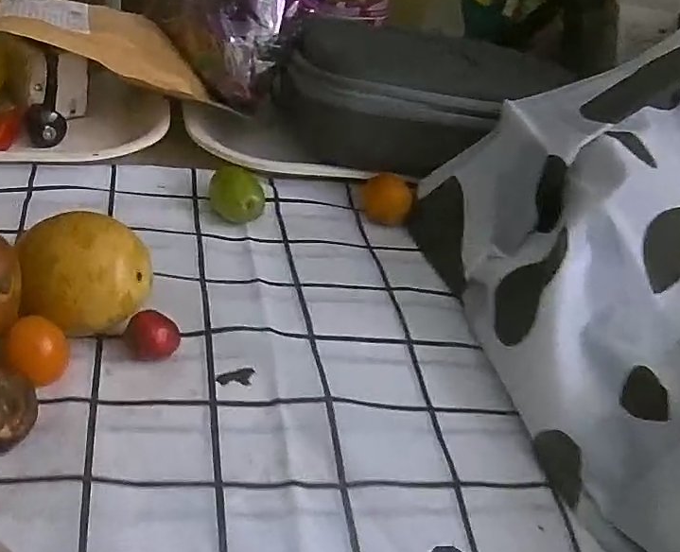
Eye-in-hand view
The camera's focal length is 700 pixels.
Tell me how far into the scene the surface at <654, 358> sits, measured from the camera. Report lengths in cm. 29.1
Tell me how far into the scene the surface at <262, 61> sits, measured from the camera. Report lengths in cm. 43.7
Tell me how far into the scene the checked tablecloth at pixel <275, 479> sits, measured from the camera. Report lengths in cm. 24.7
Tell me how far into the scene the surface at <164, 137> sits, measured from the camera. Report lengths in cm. 43.9
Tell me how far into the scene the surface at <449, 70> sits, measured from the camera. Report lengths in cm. 41.0
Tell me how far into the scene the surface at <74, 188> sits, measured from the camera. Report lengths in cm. 37.3
